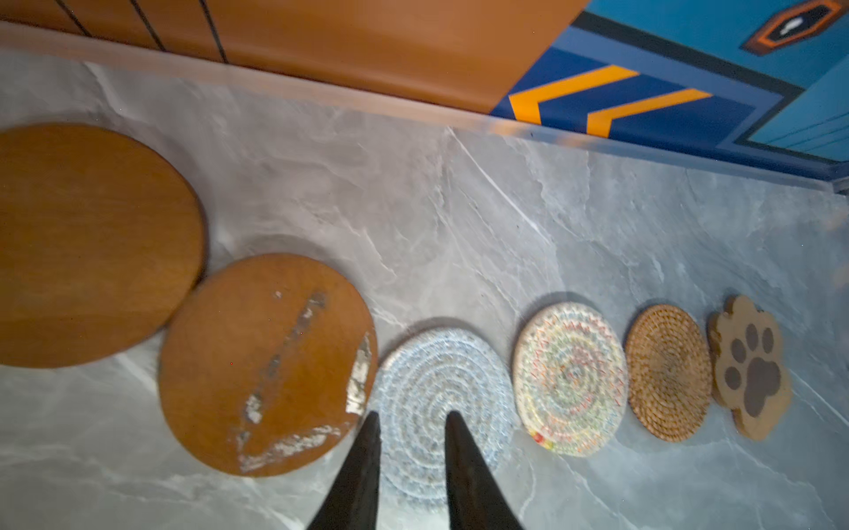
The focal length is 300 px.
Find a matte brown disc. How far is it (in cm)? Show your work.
Location: (104, 232)
Endpoints: (102, 129), (102, 357)
Apparent size = 357 − 129 = 228 px
Physical size ≈ 10.6 cm
Distance = focal length × physical size / apparent size = 300 × 10.6 / 228 = 13.9 cm
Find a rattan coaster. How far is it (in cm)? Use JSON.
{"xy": [664, 346], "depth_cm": 26.0}
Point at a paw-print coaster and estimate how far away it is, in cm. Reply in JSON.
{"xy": [750, 372], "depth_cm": 28.9}
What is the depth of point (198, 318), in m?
0.15
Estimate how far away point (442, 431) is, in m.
0.19
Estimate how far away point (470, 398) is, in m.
0.20
